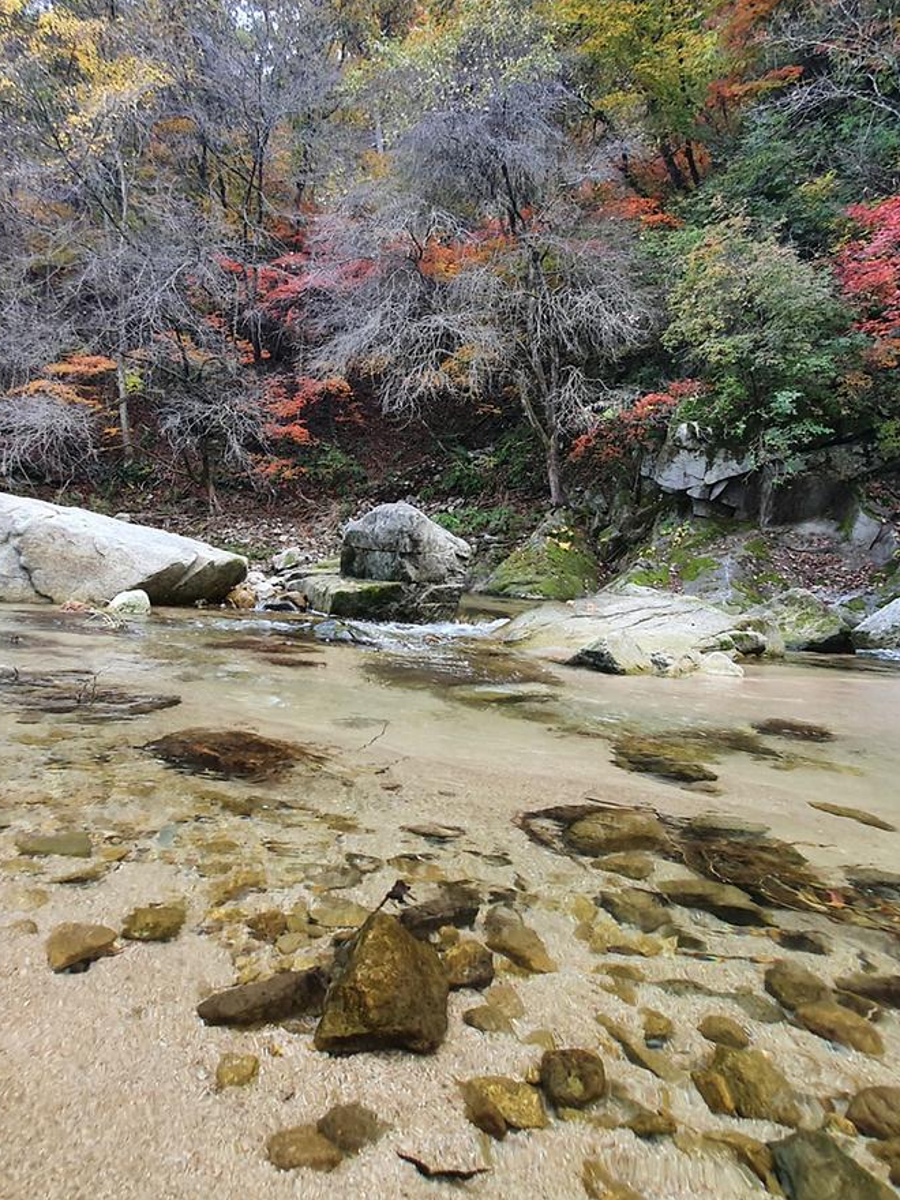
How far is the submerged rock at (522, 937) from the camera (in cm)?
127.5
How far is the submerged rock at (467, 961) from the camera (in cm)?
119.6
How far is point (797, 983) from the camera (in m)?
1.17
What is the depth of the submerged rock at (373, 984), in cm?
105.5
